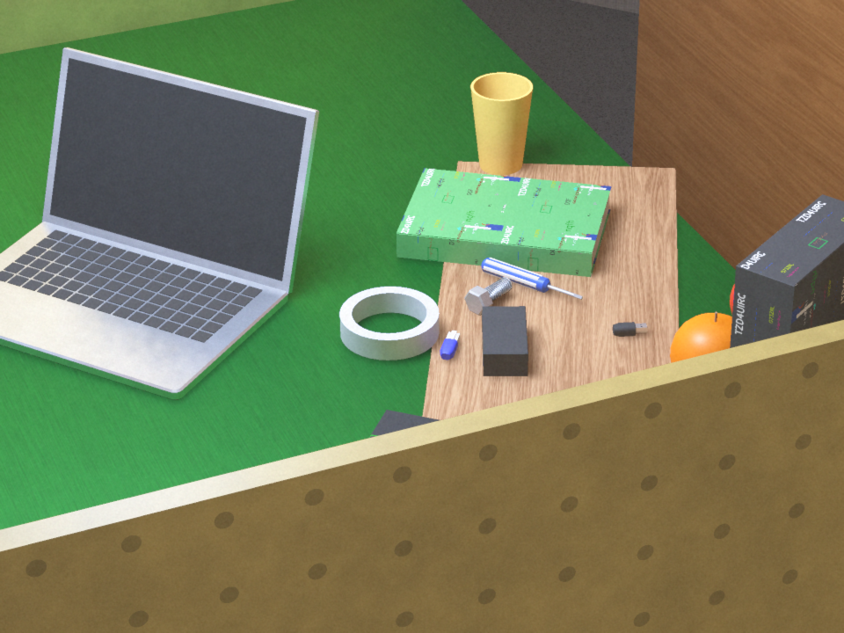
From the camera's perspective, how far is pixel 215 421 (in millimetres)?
2234

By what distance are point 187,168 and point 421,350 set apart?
1.082 feet

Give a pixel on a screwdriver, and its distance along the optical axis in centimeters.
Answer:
(520, 276), 242.2 centimeters

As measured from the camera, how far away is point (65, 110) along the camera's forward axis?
2497mm

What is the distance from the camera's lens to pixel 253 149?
239.9 cm

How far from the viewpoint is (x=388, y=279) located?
2449mm

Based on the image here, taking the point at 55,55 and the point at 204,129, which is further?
the point at 55,55

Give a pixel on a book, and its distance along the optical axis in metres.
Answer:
[505,221], 2.483 metres

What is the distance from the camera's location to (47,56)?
289.8cm

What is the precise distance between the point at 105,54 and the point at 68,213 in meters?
0.44

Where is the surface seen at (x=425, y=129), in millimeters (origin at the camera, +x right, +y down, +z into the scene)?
(4, -219, 2728)

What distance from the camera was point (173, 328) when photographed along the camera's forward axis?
2349mm

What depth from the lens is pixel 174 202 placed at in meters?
2.45

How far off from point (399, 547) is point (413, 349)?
2.775 ft

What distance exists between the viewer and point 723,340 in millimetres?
2213

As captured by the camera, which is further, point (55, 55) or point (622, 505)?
point (55, 55)

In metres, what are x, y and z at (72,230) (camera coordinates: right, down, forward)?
(-0.378, -0.093, 2.516)

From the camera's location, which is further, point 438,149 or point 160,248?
point 438,149

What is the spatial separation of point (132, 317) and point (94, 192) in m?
0.20
